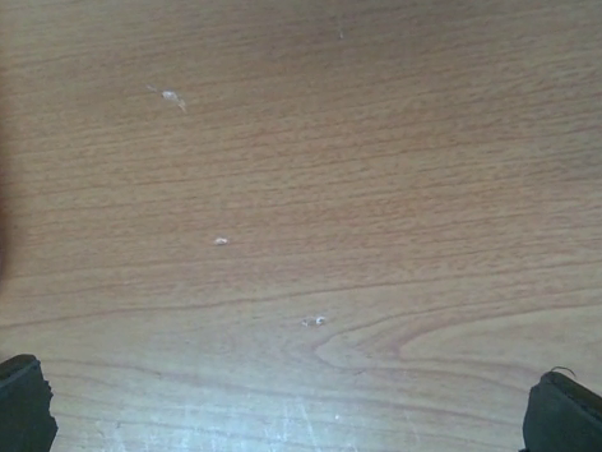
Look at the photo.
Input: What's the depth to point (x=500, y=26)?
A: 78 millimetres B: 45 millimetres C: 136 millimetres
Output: C
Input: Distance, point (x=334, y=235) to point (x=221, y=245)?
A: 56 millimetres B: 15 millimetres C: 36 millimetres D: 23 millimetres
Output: C
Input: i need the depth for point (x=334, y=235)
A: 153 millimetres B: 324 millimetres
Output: A
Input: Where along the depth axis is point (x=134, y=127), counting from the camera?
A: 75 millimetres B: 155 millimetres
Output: B
